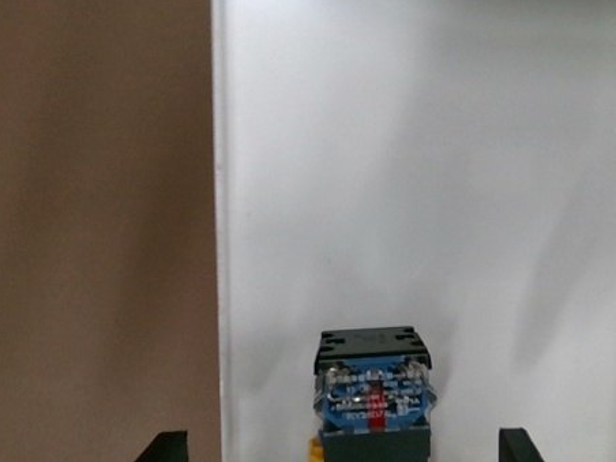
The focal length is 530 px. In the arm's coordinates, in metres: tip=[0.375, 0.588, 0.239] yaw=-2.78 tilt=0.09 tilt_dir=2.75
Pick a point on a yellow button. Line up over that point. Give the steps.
Yellow button: at (374, 442)
Going straight down, the gripper lands at: (344, 439)
Error right in the picture ≈ 0.009 m
Error up in the picture ≈ 0.004 m
Picture right, in the arm's axes = (cos(yaw), sin(yaw)) = (cos(-2.78), sin(-2.78)) = (-0.935, -0.354)
Picture up, in the arm's axes = (-sin(yaw), cos(yaw)) = (0.354, -0.935)
Move = error right × picture right + error up × picture up = 0.009 × (-0.935, -0.354) + 0.004 × (0.354, -0.935) = (-0.007, -0.007) m
Goal = tip + move = (0.375, 0.588) + (-0.007, -0.007) = (0.368, 0.581) m
Length of the move = √((-0.007)² + (-0.007)²) = 0.010 m
Lined up already (within 0.02 m)? 0.010 < 0.02, so yes
